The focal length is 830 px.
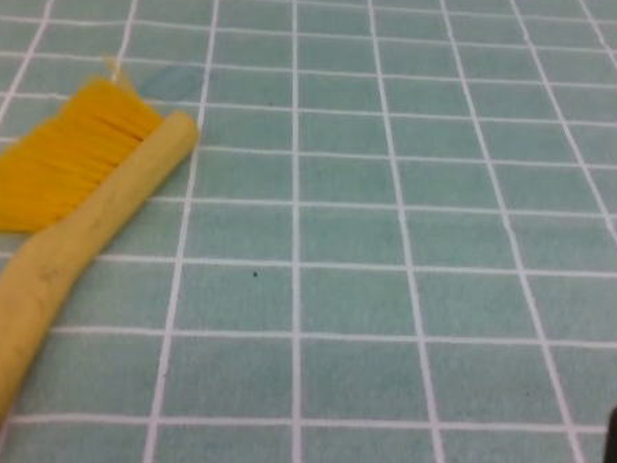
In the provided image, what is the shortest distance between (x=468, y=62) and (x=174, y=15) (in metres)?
0.172

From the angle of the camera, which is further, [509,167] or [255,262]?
[509,167]

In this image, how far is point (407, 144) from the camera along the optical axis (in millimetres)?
408

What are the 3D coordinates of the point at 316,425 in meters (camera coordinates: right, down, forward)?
(0.003, 0.066, 0.281)

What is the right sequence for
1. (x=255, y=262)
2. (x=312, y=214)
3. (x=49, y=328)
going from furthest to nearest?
(x=312, y=214) > (x=255, y=262) > (x=49, y=328)

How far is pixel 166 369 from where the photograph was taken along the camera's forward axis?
11.62 inches

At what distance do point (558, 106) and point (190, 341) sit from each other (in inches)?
9.83

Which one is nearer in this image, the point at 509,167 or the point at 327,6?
the point at 509,167

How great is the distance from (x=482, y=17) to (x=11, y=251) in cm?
32.0

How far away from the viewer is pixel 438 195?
0.380m

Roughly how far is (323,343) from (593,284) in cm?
11.9

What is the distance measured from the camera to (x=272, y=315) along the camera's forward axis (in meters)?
0.317

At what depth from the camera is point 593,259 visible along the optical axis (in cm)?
35.3

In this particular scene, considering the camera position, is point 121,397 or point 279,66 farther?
point 279,66

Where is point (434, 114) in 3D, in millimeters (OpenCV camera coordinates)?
(66, -61, 431)

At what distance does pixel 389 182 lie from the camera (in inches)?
15.14

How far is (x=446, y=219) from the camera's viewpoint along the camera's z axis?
0.367 metres

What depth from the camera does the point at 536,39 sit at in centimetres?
49.8

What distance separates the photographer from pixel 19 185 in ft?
1.112

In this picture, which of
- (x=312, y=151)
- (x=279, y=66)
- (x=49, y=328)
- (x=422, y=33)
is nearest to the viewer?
(x=49, y=328)

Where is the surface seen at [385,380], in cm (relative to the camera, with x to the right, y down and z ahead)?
(2.8, 5.4, 29.7)

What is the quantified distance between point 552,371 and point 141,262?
164 mm

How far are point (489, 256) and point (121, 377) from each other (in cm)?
15.9
